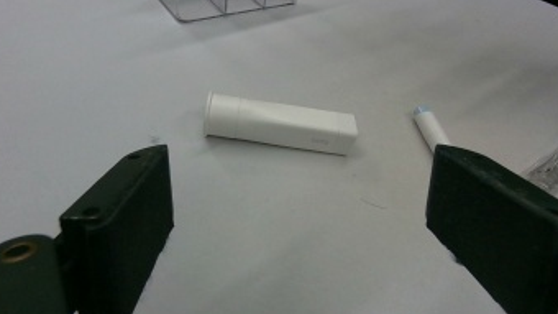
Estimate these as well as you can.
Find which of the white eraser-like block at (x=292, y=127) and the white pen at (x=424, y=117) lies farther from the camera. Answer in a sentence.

In this photo, of the white eraser-like block at (x=292, y=127) and the white pen at (x=424, y=117), the more distant one is the white pen.

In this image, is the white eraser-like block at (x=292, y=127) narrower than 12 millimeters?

No.

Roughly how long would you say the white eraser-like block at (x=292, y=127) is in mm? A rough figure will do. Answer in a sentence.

From one end to the other, the white eraser-like block at (x=292, y=127) is roughly 86 millimeters.

